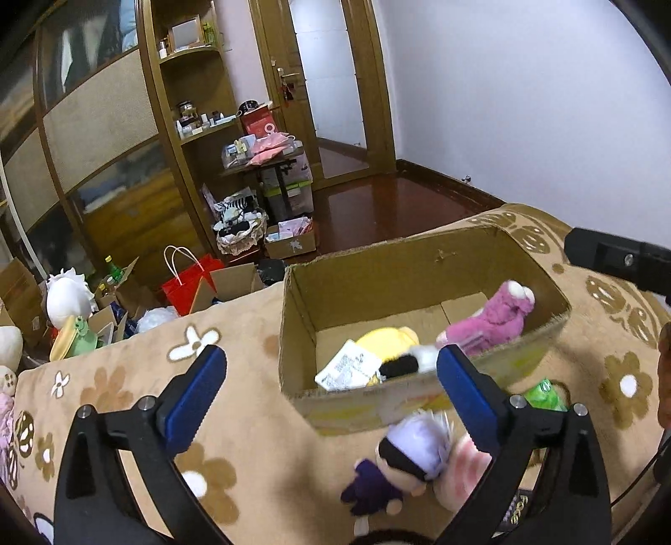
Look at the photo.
Seen from the camera, the spot at 140,215 lies further off than the spot at 227,303 by about 632 millimeters.
For the spot at 501,337 versus the spot at 256,243, the deeper object is the spot at 256,243.
Looking through the camera, the spot at 222,183 is about 1264 millimeters away.
The segment joining the spot at 227,303 and the spot at 122,201 has a length of 1138 millimeters.
The camera sees the spot at 200,298 at a depth of 718 millimeters.
As far as I can tell, the spot at 122,201 is 958 millimeters from the camera.
